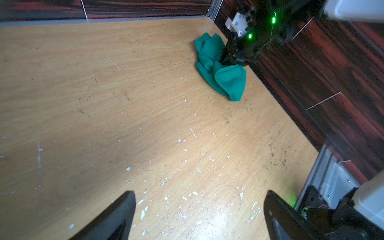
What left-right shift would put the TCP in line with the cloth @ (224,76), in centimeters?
Roughly 10.0cm right for the cloth @ (224,76).
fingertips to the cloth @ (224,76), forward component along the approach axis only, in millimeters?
Estimated 366mm.
